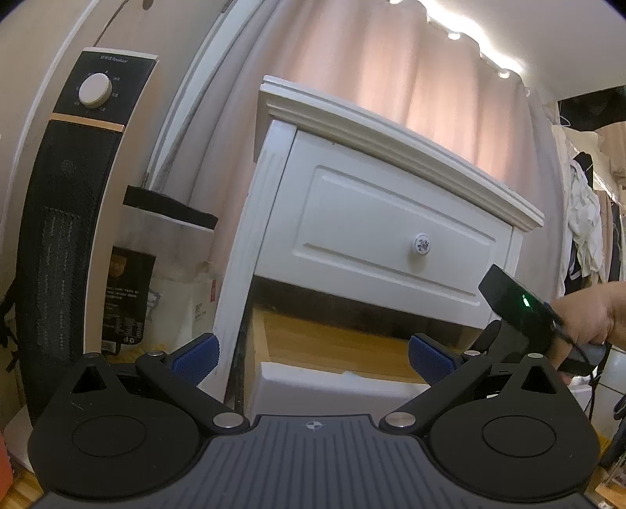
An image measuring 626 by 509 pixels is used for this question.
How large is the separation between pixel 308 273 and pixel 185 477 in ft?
1.026

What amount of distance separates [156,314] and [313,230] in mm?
323

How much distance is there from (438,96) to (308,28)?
0.512 meters

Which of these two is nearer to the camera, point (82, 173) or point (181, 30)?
point (82, 173)

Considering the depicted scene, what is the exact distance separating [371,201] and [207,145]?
545 millimetres

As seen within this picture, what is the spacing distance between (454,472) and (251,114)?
823mm

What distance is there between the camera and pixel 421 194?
37.0 centimetres

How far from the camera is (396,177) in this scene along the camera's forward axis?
36.0 centimetres

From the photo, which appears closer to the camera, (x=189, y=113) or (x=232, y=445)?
(x=232, y=445)

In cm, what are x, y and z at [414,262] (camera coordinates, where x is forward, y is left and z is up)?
(37.8, -13.6, 0.3)

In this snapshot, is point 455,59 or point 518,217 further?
point 455,59

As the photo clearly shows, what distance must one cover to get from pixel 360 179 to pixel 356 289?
0.138 metres

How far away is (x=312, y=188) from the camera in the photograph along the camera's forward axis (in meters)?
0.340

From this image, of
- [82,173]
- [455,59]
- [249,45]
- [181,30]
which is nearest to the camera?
[82,173]

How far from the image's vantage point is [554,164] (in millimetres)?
851

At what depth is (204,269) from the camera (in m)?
0.529

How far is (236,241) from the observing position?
32.3 cm

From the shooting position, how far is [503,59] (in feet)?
2.956

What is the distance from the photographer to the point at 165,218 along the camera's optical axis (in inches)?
15.59

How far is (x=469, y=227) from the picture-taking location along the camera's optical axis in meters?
0.393

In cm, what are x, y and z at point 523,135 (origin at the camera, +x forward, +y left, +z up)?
(90.1, -87.8, 54.0)

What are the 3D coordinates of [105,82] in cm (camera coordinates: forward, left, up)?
(19.0, 20.5, 17.9)

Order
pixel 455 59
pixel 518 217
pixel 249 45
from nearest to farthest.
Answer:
pixel 518 217
pixel 249 45
pixel 455 59
